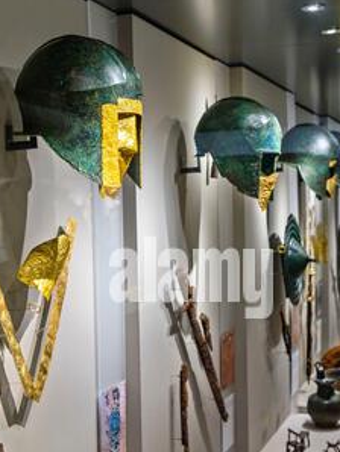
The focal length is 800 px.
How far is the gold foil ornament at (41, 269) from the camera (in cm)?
246.1
